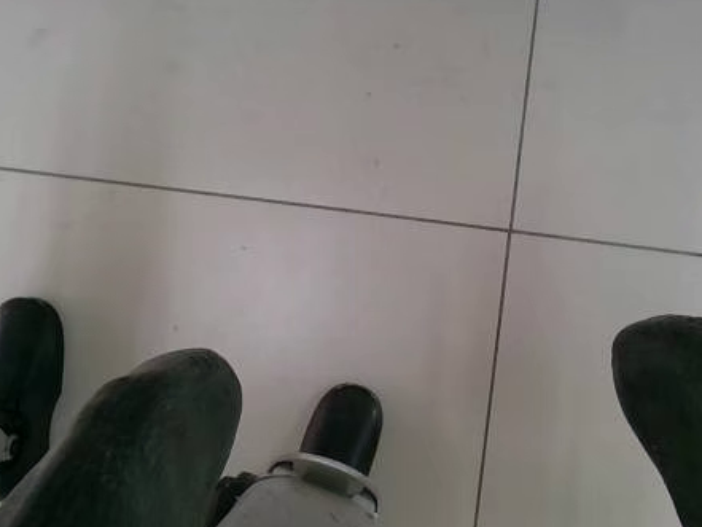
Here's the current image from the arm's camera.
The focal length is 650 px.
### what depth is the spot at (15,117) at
Around 665 mm.

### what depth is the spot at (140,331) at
Around 635 mm.

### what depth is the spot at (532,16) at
Around 672 mm.

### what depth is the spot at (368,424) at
Around 587 mm.

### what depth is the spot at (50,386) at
Around 618 mm.

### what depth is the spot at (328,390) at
Around 618 mm.

